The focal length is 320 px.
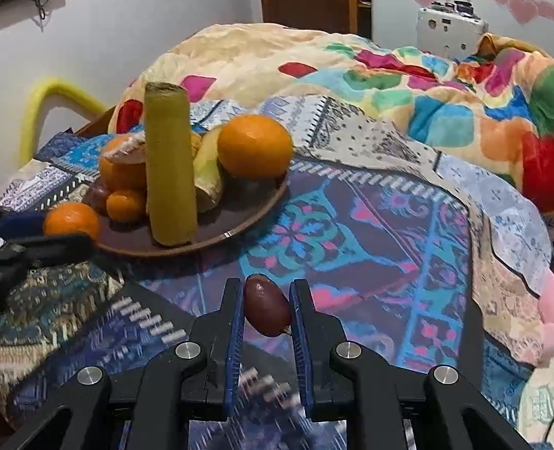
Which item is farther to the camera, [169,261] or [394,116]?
[394,116]

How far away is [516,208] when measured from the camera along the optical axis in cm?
38.3

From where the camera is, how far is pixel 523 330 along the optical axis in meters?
0.298

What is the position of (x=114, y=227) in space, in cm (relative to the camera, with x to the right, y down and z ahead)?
(-13.8, 0.3, 24.7)

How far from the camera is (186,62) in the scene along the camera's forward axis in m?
0.703

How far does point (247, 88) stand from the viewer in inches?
22.92

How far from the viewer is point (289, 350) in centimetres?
17.0

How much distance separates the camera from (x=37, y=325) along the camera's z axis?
17.6 centimetres

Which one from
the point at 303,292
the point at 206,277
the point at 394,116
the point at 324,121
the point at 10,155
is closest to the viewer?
the point at 303,292

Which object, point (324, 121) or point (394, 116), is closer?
point (324, 121)

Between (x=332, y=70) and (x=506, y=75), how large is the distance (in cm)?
45.9

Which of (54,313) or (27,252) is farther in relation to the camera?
(54,313)

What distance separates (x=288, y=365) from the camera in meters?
0.163

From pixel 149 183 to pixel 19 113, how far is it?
1.269 metres

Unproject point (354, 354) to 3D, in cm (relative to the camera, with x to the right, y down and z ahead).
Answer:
(2.1, 3.4, 7.7)

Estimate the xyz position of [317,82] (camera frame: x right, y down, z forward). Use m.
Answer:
(0.073, -0.250, 0.520)

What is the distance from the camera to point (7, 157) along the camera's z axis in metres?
0.930

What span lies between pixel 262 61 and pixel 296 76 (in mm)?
122

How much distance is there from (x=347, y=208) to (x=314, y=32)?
0.897m

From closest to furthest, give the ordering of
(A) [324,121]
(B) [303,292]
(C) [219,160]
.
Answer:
(B) [303,292], (C) [219,160], (A) [324,121]

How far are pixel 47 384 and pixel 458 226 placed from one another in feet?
1.042

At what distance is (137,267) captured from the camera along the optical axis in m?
0.222

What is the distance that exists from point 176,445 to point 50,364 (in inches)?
6.56
